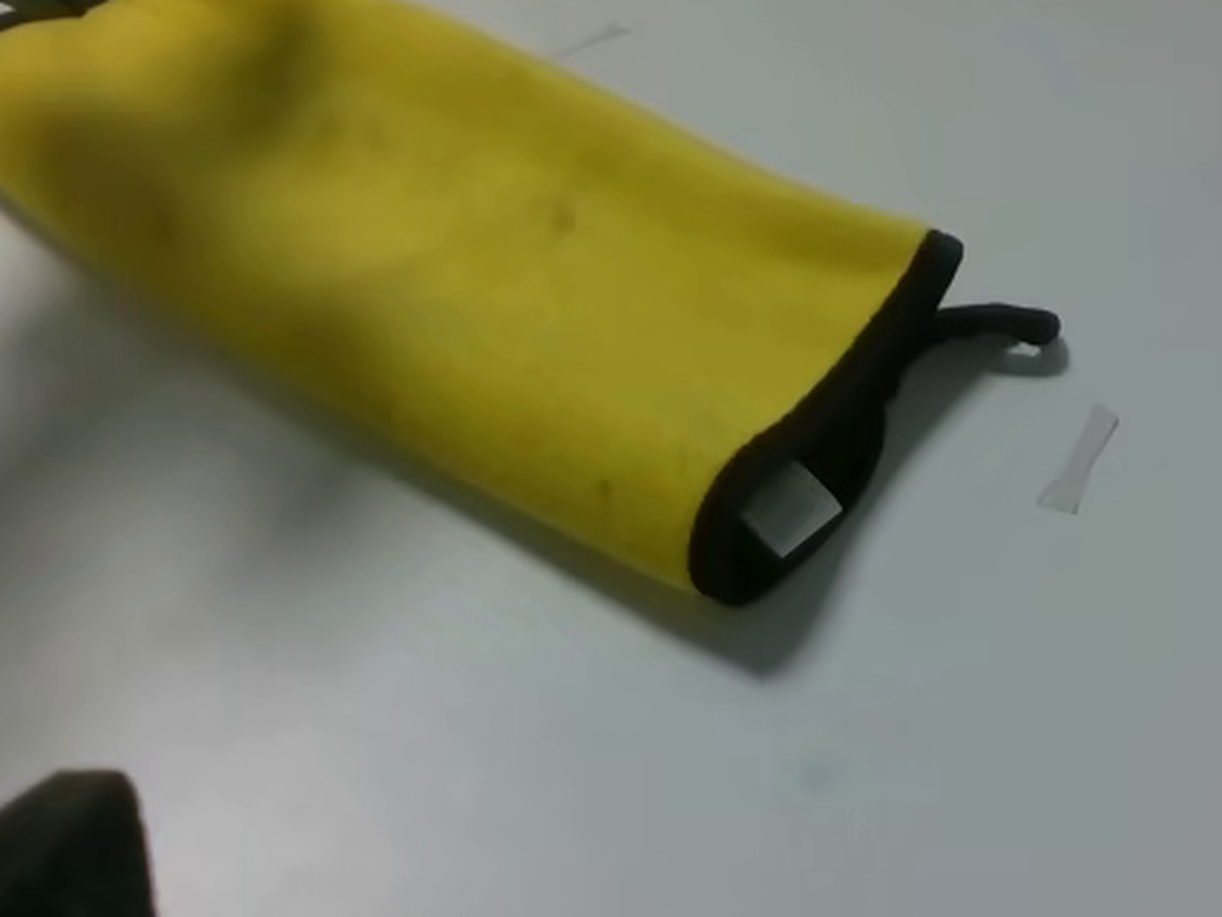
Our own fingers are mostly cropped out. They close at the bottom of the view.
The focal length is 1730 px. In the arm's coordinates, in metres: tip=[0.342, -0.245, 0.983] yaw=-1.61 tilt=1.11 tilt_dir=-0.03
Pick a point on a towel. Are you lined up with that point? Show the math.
Towel: pixel (415, 234)
Where the gripper would land if it went straight down: below the image
Gap right in the image ≈ -0.102 m
Gap up in the image ≈ 0.308 m
Image right, in the arm's axes = (cos(yaw), sin(yaw)) = (cos(-1.61), sin(-1.61)) = (-0.039, -0.999)
Image up, in the arm's axes = (-sin(yaw), cos(yaw)) = (0.999, -0.039)
Move = gap right × image right + gap up × image up = -0.102 × (-0.039, -0.999) + 0.308 × (0.999, -0.039) = (0.312, 0.090) m
Goal = tip + move = (0.342, -0.245) + (0.312, 0.090) = (0.654, -0.155) m
Distance to move = √(0.312² + 0.090²) = 0.325 m
Lined up (within 0.02 m)? 0.325 ≥ 0.02, so no
